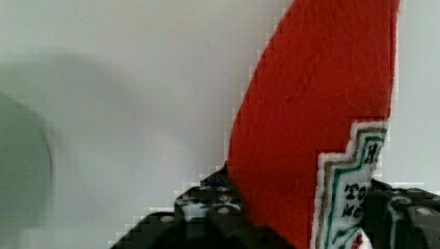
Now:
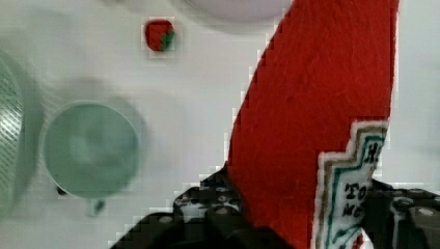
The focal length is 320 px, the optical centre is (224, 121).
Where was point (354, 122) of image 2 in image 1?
moved
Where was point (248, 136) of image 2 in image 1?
moved
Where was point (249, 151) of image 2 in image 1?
moved
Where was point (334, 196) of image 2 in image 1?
moved
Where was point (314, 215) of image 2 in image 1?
moved
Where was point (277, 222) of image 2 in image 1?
moved
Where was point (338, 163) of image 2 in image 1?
moved
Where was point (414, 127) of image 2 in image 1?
out of view
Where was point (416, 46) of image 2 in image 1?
out of view
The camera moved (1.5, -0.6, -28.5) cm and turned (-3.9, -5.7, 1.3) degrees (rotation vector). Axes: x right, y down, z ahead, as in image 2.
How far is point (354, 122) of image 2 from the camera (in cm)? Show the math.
Same point in image 1: it moved, so can't triangulate
Depth by eye ≈ 12.3 cm
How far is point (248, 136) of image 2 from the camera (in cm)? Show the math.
Same point in image 1: it moved, so can't triangulate
Depth by eye ≈ 13.4 cm
